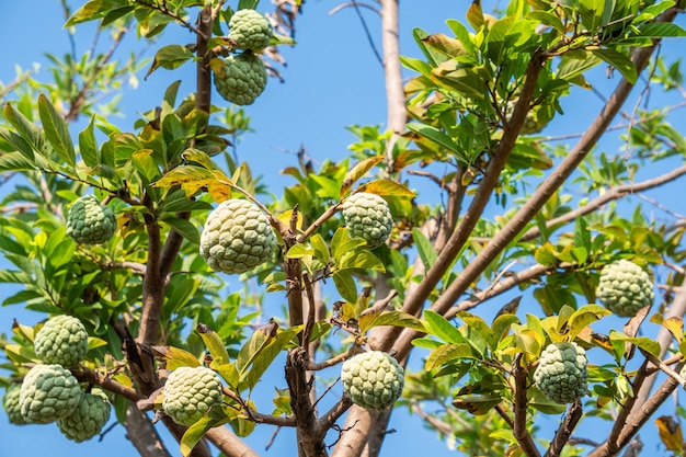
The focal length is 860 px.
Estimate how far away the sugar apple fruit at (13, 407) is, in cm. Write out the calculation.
Opposite edges: (11, 384), (17, 425)
Physical size ≈ 13.9 cm
Size in the image = sqrt((17 - 11)^2 + (425 - 384)^2) = 41 px
Depth = focal length * physical size / size in the image = 860 * 13.9 / 41 = 291.6 cm
